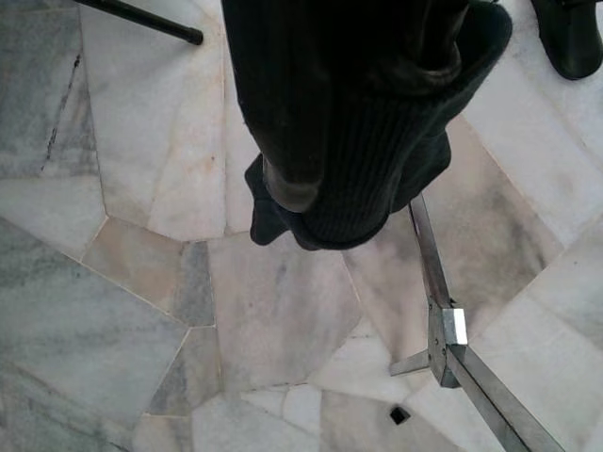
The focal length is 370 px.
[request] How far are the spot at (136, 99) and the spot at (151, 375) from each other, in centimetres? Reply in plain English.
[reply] The vector from the spot at (136, 99) to the spot at (151, 375) has a length of 50.9 cm.
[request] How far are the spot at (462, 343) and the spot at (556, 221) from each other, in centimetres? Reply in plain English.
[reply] The vector from the spot at (462, 343) to the spot at (556, 221) has a length of 40.7 cm.
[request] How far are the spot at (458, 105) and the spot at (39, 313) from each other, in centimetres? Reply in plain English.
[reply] The vector from the spot at (458, 105) to the spot at (39, 313) has a length of 85.3 cm.
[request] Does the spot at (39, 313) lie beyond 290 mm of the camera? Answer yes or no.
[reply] Yes.
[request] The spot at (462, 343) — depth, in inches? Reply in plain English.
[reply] Measured from the camera, the spot at (462, 343) is 12.9 in away.
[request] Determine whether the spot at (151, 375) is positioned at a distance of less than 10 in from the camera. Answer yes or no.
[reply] No.
